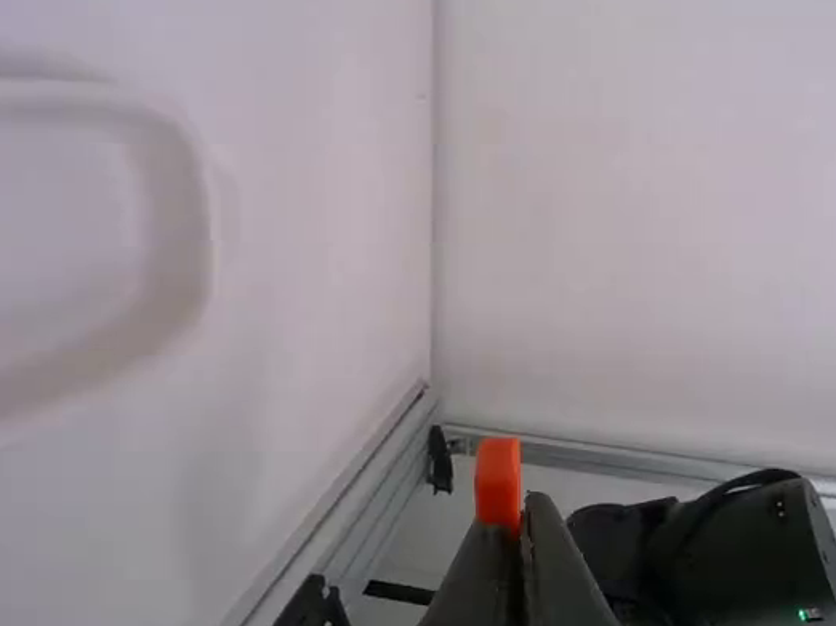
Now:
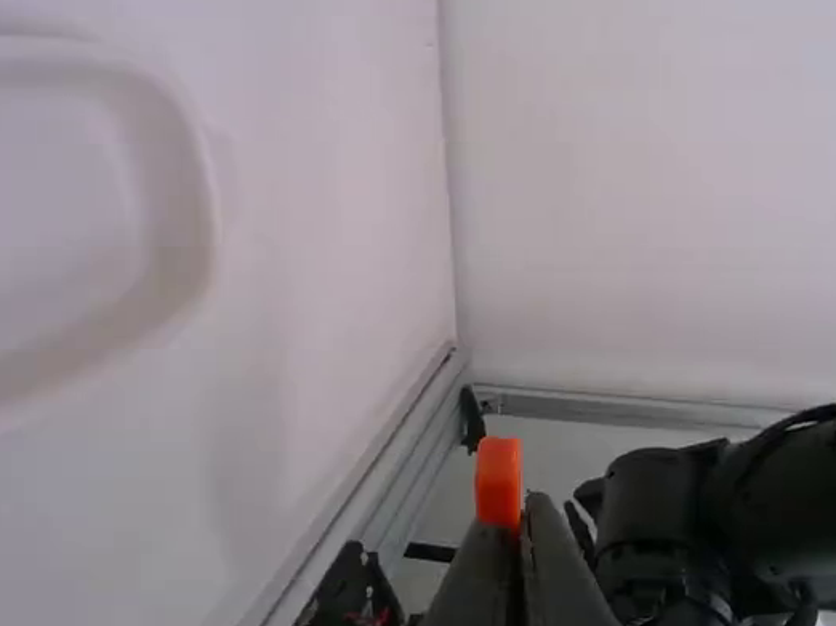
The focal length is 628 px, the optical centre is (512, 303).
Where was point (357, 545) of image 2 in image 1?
[320, 578]
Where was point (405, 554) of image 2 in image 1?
[365, 591]
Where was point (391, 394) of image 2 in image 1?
[362, 428]
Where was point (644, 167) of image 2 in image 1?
[620, 222]
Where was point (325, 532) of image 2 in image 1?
[289, 562]
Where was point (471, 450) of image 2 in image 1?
[437, 487]
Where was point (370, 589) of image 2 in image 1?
[329, 625]
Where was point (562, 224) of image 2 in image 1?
[539, 272]
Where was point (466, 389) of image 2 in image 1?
[436, 428]
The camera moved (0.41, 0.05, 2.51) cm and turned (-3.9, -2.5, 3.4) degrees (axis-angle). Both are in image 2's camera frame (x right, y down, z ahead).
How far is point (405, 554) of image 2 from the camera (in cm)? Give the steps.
Same point in image 1: (365, 591)
Lens distortion: small
With the camera's turn undone = (365, 591) rotated by (3.9, 2.5, -3.4) degrees = (413, 546)
Shift in x = 413 − 405 = 8 px, too small to triangulate
Estimated depth ≈ 71.4 cm
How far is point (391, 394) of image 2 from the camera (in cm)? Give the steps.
Same point in image 1: (362, 428)
Lens distortion: small
With the camera's turn undone = (362, 428) rotated by (3.9, 2.5, -3.4) degrees = (398, 391)
Shift in x = 398 − 391 = 7 px, too small to triangulate
Estimated depth ≈ 74.2 cm
